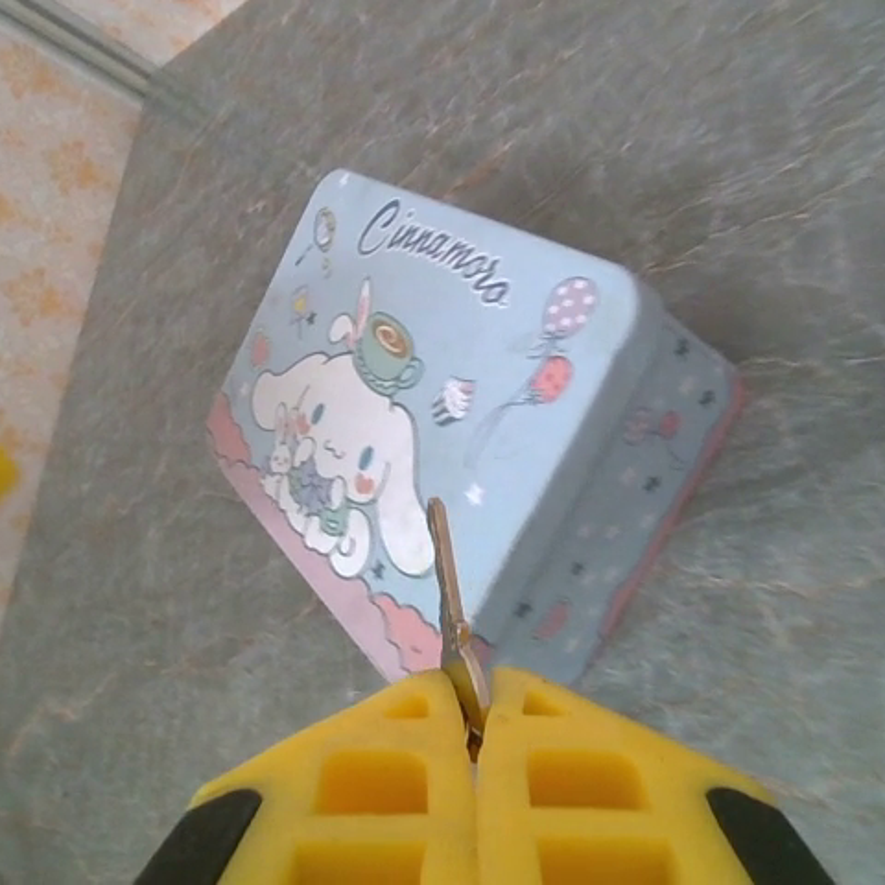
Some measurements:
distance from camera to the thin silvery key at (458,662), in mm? Looks like 88 millimeters.
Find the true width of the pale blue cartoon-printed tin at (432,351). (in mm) About 127 millimeters.
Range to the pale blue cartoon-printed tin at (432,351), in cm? That's 22 centimeters.
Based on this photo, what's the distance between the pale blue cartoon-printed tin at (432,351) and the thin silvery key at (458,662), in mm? Just about 143 millimeters.
